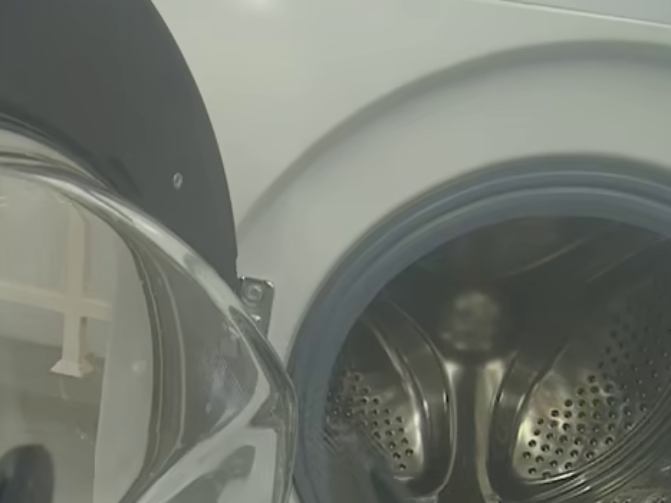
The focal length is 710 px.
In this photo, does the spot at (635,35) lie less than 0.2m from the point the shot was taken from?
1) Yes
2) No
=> 2
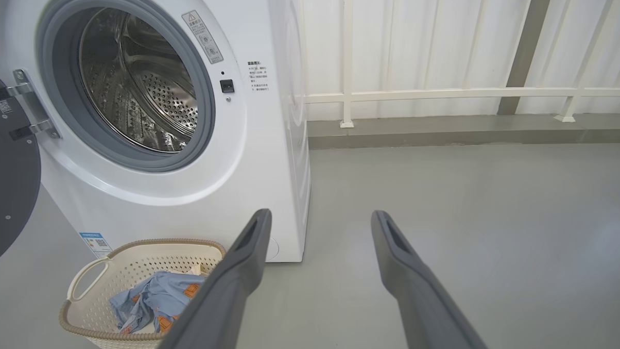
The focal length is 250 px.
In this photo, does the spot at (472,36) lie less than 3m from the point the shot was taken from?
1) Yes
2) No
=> 1
